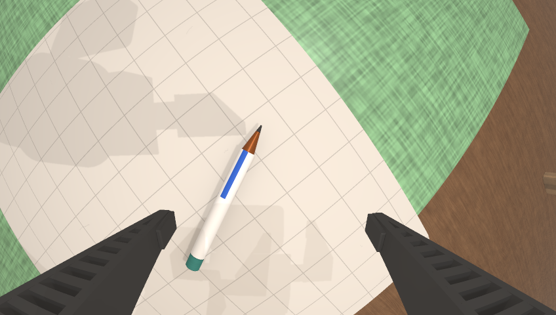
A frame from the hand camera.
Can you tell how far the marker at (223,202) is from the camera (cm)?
20.1cm
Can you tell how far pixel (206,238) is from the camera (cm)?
20.0cm
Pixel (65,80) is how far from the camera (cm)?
18.8cm
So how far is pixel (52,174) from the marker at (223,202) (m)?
0.180m
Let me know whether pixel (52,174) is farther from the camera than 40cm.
no
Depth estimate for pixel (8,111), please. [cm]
17.7cm
